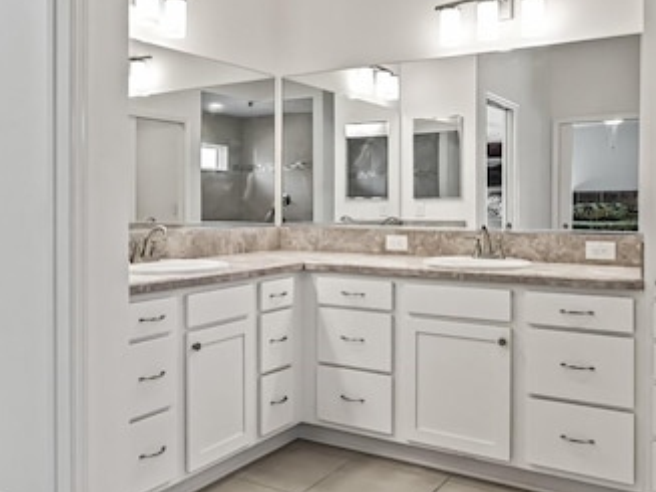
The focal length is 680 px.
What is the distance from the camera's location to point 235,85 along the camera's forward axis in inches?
148

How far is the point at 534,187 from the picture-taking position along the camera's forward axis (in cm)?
322

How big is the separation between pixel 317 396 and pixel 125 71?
1.77 meters

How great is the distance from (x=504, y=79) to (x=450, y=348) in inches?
54.4

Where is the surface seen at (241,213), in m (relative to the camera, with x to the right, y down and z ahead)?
(-0.49, -0.19, 3.81)

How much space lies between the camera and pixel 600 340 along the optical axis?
252 cm

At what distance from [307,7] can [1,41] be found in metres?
2.05

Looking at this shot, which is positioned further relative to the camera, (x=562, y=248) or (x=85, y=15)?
(x=562, y=248)

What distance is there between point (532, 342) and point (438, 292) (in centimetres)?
43

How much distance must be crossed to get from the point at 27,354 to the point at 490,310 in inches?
67.7

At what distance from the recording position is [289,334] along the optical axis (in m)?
3.15

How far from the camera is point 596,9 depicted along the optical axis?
308 centimetres

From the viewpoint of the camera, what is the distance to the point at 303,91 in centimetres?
394

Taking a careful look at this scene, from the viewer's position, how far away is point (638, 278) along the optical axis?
2.48 m

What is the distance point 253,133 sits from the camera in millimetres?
3875

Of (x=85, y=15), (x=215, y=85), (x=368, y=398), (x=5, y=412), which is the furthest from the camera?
(x=215, y=85)

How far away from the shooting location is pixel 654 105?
2343 mm

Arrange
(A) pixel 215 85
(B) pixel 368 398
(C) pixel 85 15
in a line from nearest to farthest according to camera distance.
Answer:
(C) pixel 85 15 → (B) pixel 368 398 → (A) pixel 215 85

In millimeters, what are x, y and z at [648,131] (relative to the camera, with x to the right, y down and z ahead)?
(1126, -404, 2354)

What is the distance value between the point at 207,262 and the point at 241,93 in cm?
118

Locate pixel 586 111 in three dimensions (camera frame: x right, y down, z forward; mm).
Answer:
(1190, -621, 3080)

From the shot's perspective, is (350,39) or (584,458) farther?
(350,39)
